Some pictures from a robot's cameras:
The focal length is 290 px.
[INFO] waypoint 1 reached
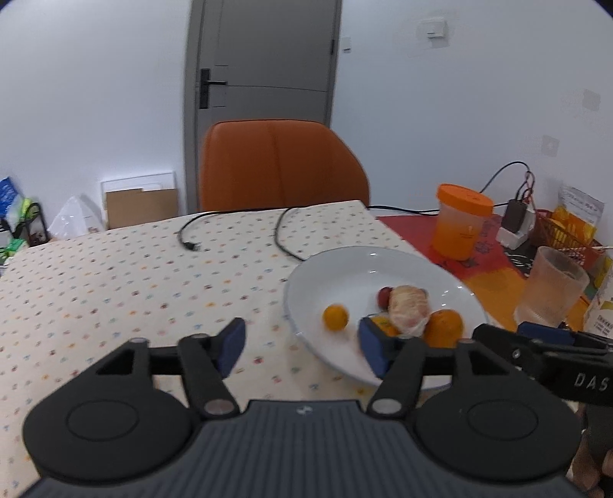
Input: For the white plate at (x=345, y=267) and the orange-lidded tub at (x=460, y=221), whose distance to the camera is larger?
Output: The orange-lidded tub is deeper.
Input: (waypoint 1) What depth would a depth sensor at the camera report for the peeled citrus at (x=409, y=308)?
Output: Looks like 24.0 cm.
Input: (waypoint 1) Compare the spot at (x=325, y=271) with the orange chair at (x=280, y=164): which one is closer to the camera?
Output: It's the spot at (x=325, y=271).
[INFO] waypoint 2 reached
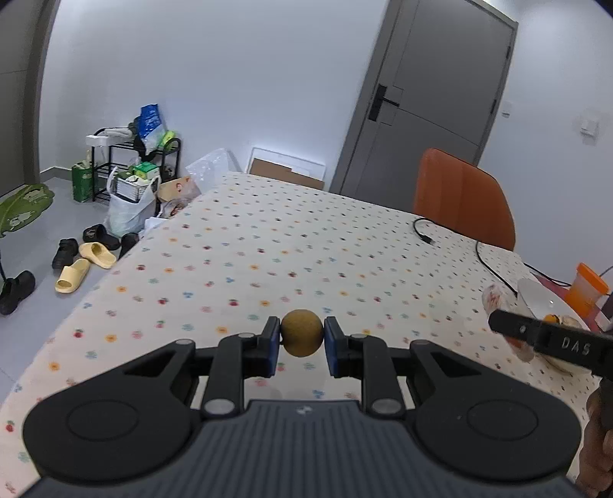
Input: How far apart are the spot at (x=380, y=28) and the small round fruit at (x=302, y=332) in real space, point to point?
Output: About 182.8 cm.
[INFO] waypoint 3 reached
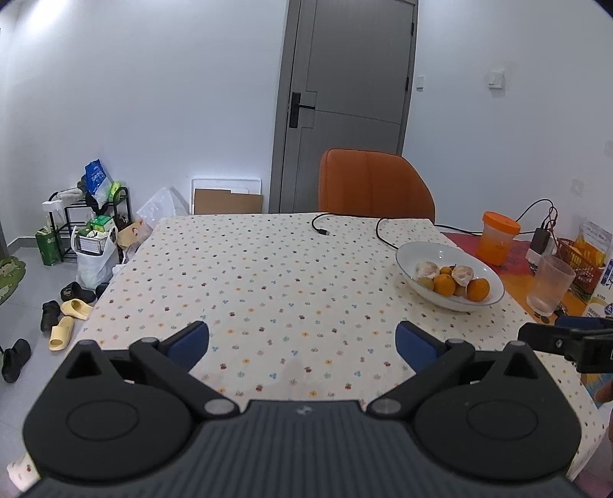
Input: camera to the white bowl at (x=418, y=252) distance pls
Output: Roughly 52.1 cm from the viewpoint.
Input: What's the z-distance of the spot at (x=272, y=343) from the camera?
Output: Close to 32.3 cm.
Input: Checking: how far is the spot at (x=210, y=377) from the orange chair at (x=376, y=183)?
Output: Just about 81.5 cm.
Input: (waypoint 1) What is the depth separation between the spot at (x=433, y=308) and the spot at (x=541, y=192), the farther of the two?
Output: The spot at (x=541, y=192) is farther by 28.7 cm.
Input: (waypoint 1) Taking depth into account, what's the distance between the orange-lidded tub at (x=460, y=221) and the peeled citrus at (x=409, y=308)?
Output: Roughly 24.9 cm.
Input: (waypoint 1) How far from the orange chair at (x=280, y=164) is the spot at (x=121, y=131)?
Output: 122.1 cm or so.
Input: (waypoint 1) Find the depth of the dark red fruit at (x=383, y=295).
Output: Roughly 30.4 cm from the viewpoint.
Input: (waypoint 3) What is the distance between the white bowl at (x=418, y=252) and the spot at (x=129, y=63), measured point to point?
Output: approx 202.4 cm
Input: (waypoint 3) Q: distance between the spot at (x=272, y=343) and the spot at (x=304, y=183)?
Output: ~168.0 cm
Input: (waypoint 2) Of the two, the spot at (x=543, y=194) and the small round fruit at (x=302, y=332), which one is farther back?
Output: The spot at (x=543, y=194), I'd say.
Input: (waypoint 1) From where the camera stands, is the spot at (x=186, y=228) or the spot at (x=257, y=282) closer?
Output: Should be the spot at (x=257, y=282).
